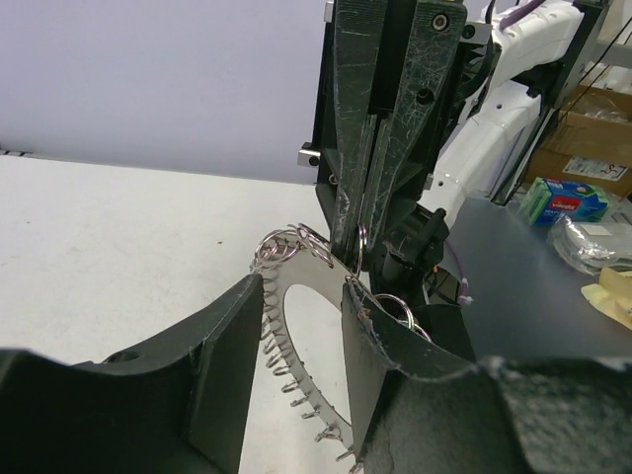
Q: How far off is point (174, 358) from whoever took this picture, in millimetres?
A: It's roughly 71 mm from the lens.
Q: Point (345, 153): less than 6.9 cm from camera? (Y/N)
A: N
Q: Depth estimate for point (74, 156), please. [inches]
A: Estimated at 31.3 in.
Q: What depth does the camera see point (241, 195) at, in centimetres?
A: I'd estimate 72.6 cm.
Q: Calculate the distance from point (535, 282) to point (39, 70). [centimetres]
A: Just about 93.5 cm.
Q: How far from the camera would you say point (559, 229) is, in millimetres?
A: Its depth is about 710 mm.
